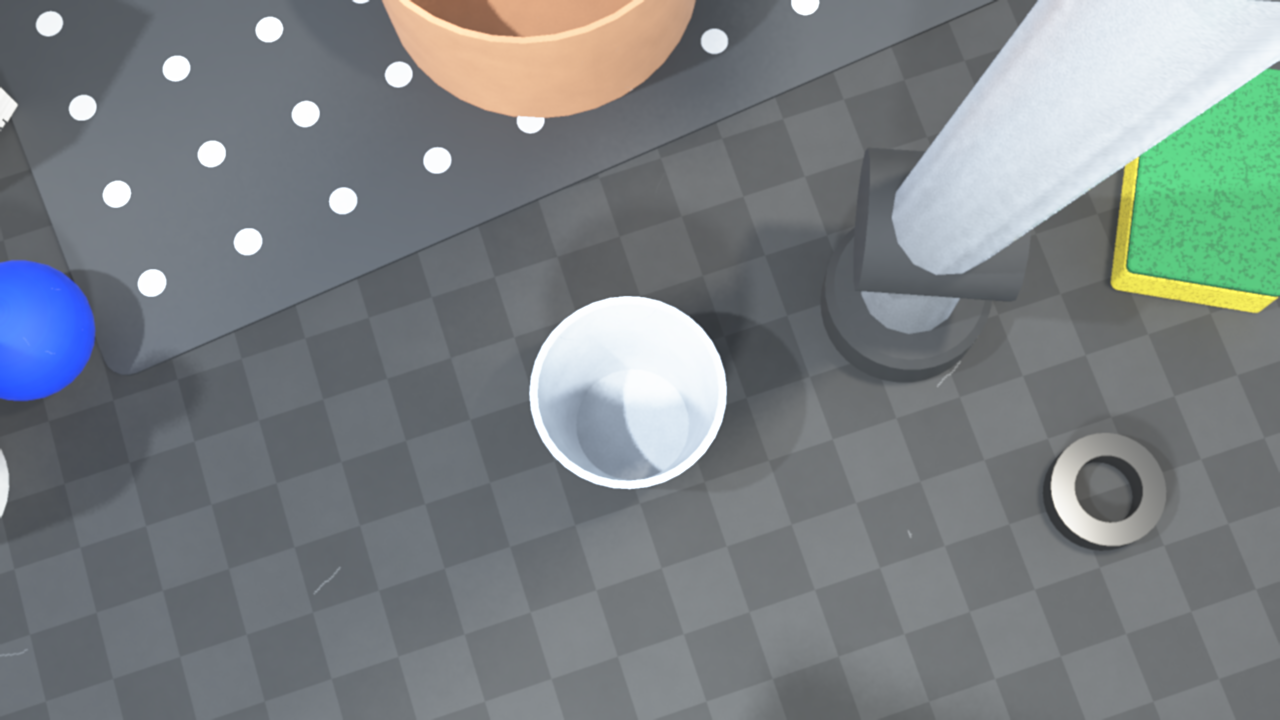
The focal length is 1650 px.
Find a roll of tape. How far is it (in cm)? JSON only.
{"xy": [1134, 471], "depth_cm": 77.7}
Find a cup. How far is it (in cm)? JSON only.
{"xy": [628, 392], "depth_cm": 80.4}
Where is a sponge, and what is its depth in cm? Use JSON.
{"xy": [1208, 206], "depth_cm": 78.8}
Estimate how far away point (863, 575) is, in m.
0.784
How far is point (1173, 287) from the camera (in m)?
0.795
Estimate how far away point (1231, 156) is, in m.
0.794
